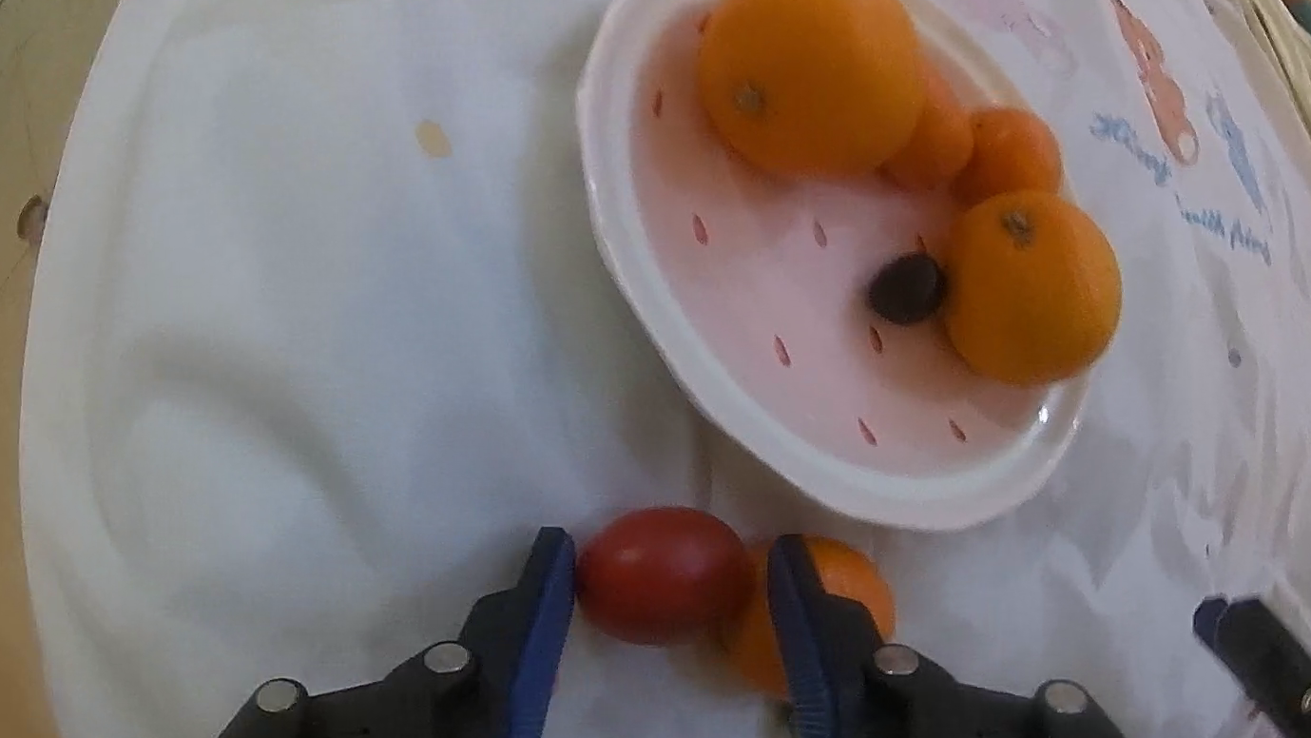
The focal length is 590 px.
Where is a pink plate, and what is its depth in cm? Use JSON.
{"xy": [747, 272], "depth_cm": 15.9}
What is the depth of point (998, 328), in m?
0.148
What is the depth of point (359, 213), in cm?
10.6
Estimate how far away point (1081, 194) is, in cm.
20.4
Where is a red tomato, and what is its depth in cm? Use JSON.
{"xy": [663, 572], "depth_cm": 11.4}
